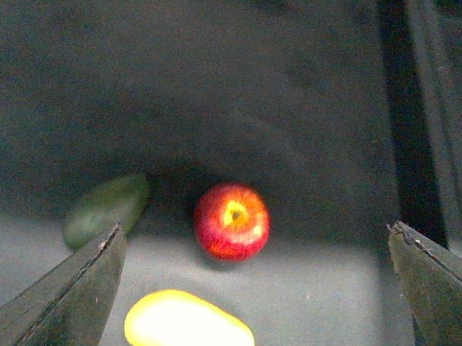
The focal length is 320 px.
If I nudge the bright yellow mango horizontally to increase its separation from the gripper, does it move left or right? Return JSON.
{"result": "left"}

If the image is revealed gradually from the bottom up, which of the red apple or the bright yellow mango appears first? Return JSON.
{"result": "the bright yellow mango"}

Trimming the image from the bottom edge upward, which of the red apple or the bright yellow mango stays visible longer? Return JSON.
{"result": "the red apple"}

